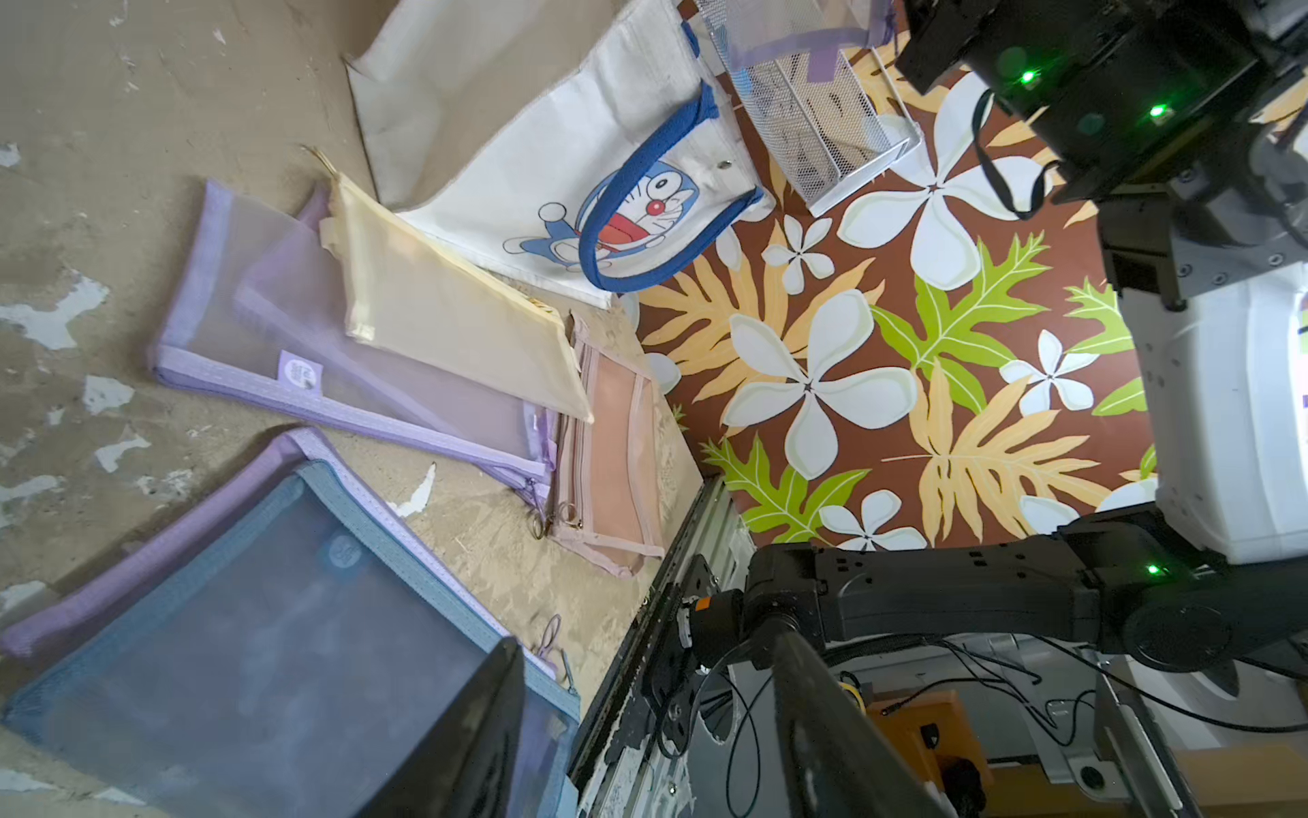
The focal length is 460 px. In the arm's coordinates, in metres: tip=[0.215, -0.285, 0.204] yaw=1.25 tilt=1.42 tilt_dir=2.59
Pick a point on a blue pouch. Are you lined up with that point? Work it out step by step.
Blue pouch: at (248, 637)
Spot straight below the gripper: (216, 782)
Offset right in the picture ~ -0.015 m (measured parallel to the ground, though from here the point appears right of the landing spot)
Offset up in the picture ~ 0.042 m
Picture right, in the arm's axes = (cos(yaw), sin(yaw)) = (cos(1.25), sin(1.25)) = (0.315, 0.949)
Picture up, in the arm's axes = (-sin(yaw), cos(yaw)) = (-0.949, 0.315)
Move = offset right * picture right + offset up * picture up = -0.015 * (0.315, 0.949) + 0.042 * (-0.949, 0.315) = (-0.045, -0.001) m
Goal = tip + move = (0.215, -0.285) + (-0.045, -0.001) = (0.170, -0.286) m
Length of the move = sqrt((-0.045)**2 + (-0.001)**2) = 0.045 m
Lined up (within 0.02 m)? 0.045 >= 0.02, so no
